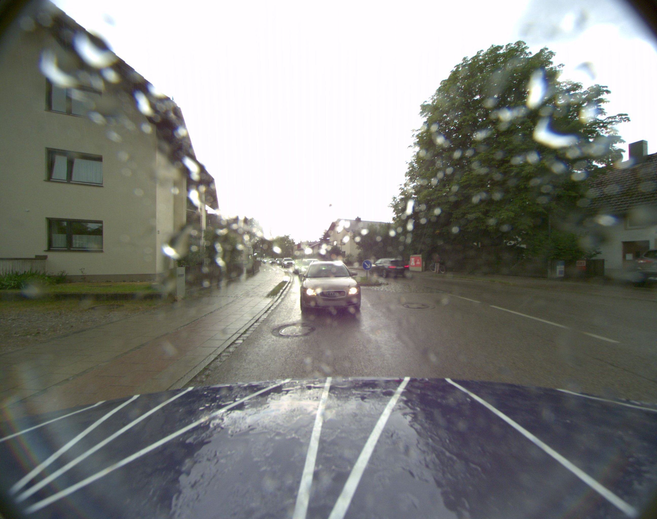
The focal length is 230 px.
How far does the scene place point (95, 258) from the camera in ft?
33.6

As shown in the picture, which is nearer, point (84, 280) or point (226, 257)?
point (84, 280)

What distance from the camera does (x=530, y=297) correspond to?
28.0 ft

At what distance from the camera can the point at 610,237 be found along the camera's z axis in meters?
13.3

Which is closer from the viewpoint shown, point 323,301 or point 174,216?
point 323,301

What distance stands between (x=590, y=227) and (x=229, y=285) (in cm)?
2171

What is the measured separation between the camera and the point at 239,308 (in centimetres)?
769

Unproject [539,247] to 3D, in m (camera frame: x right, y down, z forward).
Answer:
(11.17, -0.77, 12.27)

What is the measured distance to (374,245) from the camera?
30.1m

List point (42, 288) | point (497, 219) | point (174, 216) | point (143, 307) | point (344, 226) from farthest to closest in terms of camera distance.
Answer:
1. point (344, 226)
2. point (174, 216)
3. point (497, 219)
4. point (42, 288)
5. point (143, 307)

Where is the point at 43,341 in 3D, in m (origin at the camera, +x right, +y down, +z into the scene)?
(-5.54, 1.55, 4.46)

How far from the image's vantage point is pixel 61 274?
32.3ft

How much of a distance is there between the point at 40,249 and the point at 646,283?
24318mm

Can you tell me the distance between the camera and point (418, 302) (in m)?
8.08

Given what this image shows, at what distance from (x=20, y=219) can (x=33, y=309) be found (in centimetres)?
591

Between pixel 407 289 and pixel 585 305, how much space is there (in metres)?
5.81

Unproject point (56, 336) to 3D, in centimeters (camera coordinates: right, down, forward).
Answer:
(-564, 153, 476)

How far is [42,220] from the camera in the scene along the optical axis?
958 centimetres

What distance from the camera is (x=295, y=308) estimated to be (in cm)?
776

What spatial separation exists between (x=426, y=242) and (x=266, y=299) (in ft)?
47.6

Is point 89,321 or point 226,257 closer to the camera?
point 89,321

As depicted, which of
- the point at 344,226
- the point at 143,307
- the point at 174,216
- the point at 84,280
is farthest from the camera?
the point at 344,226

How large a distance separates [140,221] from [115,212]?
0.97m
